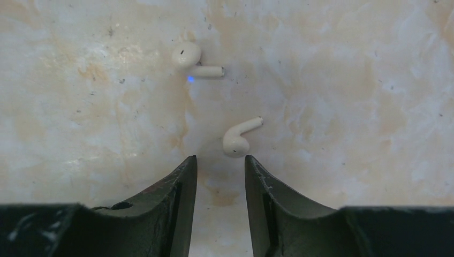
* **the whitish earbud at (235, 144) lateral offset from jaws:** right by 10 millimetres
* **gripper advance to level with the whitish earbud at (235, 144):** 13 millimetres
